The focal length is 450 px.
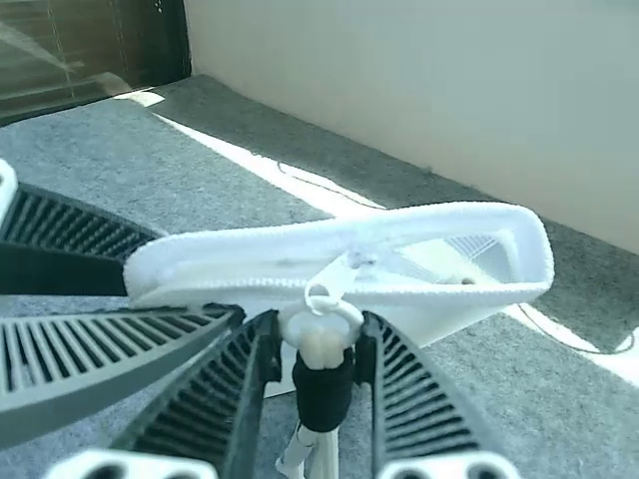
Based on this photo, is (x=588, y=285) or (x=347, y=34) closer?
(x=588, y=285)

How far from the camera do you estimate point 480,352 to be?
13.40 inches

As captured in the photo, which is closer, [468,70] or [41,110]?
[468,70]

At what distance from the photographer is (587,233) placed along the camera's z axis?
479 mm

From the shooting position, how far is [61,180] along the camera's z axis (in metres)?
0.481

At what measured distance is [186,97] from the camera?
2.158 feet

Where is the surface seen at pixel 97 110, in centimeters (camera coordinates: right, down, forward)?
(-31.6, -17.5, 61.0)

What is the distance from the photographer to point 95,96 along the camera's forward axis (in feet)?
2.236

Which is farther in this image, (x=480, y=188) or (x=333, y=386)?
(x=480, y=188)

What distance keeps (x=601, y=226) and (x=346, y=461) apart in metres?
0.365

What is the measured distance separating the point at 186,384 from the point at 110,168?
1.578 ft

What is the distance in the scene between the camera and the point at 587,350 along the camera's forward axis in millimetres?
348

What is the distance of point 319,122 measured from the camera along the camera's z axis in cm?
66.0

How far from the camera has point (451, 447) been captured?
0.248 ft

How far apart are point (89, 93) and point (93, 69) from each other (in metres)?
0.036

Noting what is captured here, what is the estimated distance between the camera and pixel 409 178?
20.68 inches

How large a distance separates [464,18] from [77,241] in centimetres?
44.4

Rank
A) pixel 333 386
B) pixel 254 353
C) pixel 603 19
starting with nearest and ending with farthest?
pixel 254 353, pixel 333 386, pixel 603 19

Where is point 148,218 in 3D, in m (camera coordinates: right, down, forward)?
(-0.179, -0.022, 0.440)

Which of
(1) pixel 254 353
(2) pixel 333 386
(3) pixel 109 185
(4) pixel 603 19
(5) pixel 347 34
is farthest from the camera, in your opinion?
(5) pixel 347 34

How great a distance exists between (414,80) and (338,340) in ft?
1.567

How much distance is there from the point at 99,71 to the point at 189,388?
73.5 centimetres

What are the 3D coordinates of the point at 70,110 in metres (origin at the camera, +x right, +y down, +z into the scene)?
(-0.349, -0.174, 0.605)
